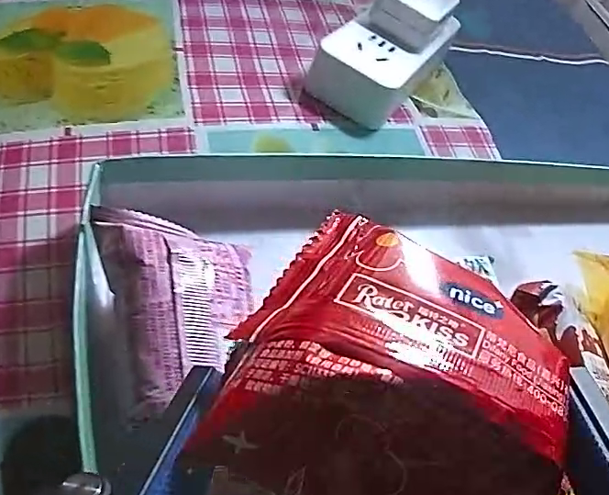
The point at (304, 200) sits 24.0 cm from the camera.
Of the point at (434, 219) and the point at (464, 427), the one with the larger depth is the point at (434, 219).
Comparing the point at (128, 425) with the point at (239, 89), the object at greater depth is the point at (239, 89).
The point at (566, 61) has a depth from the camera of 39.6 cm.
